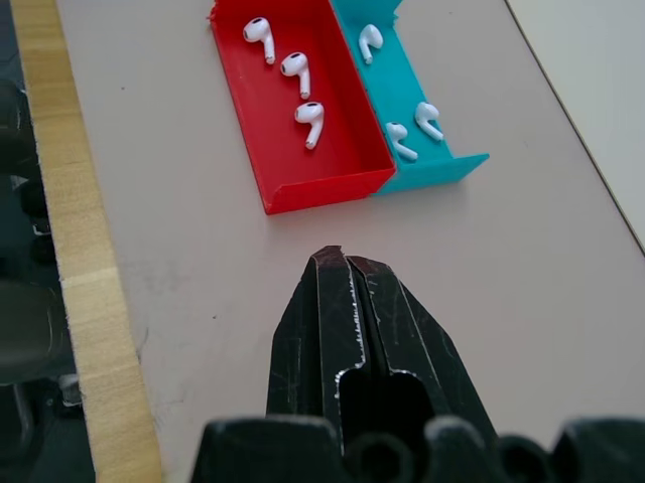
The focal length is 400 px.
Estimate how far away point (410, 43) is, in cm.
32.3
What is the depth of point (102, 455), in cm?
16.4
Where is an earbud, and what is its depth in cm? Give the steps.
Pixel: (309, 113)
Edge pixels: (309, 103), (309, 149)
Size in the image = 149 - 103 = 46 px
Actual size ≈ 3.0 cm
Depth = focal length * actual size / size in the image = 400 * 3.0 / 46 = 26.1 cm
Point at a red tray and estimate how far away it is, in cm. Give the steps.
Pixel: (350, 163)
Edge pixels: (238, 114), (358, 78)
Size in the image = sqrt((358 - 238)^2 + (114 - 78)^2) = 125 px
Actual size ≈ 8.0 cm
Depth = focal length * actual size / size in the image = 400 * 8.0 / 125 = 25.6 cm
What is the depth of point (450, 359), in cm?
6.3
